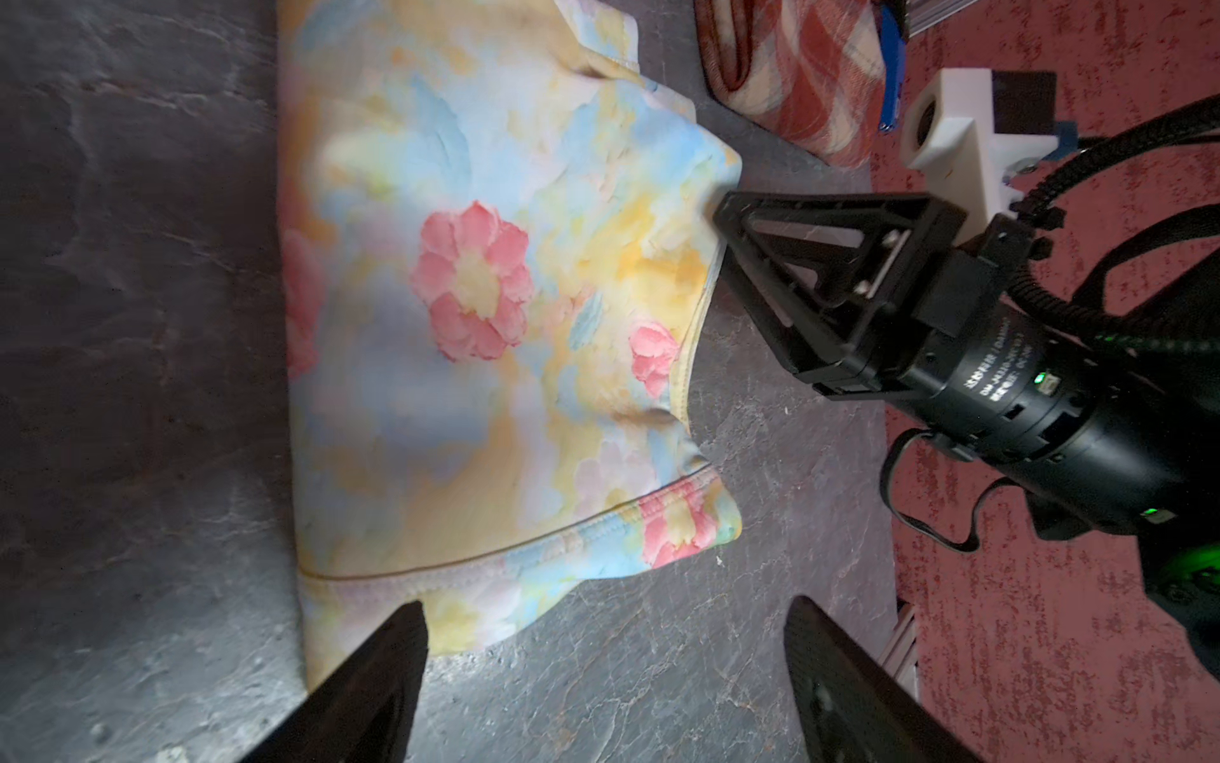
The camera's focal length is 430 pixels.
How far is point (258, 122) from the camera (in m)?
0.132
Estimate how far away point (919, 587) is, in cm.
57.9
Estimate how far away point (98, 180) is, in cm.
10.9
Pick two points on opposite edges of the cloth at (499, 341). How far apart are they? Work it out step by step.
Actual size ≈ 17.1 cm
Edges: (288, 343), (696, 341)
Size in the image = √((696 − 288)² + (343 − 341)²) = 408 px
